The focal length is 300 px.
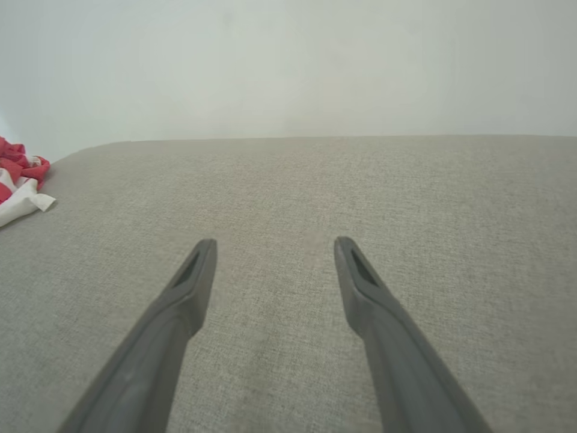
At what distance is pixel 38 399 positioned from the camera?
0.155 m

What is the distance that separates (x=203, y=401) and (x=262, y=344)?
40mm

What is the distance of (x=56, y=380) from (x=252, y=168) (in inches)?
9.48

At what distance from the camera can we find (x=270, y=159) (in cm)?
33.8

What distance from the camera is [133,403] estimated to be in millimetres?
53

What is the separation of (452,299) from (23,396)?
0.254m

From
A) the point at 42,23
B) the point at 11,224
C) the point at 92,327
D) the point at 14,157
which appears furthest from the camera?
the point at 42,23

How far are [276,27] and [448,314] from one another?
20.54 inches

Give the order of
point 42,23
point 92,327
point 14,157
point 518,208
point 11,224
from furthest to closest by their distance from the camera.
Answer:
point 42,23
point 14,157
point 11,224
point 518,208
point 92,327

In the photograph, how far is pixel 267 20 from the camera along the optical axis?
507mm

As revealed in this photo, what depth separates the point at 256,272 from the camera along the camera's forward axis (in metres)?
0.196

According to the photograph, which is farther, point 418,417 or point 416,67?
point 416,67

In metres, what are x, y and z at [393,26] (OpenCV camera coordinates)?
(0.156, -0.281, 0.452)

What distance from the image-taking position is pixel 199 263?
9.7 cm

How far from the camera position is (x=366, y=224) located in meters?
0.217

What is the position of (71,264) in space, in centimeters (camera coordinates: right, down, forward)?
(-18.2, 4.0, 24.1)

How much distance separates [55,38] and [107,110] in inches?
7.11

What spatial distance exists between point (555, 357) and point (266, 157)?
0.293m

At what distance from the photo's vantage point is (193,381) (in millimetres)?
147

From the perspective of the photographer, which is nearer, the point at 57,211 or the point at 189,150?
the point at 57,211

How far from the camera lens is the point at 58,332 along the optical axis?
18.7 centimetres

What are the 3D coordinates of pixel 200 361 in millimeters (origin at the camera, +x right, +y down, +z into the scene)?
(-48, 79, 155)

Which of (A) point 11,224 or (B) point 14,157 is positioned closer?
(A) point 11,224
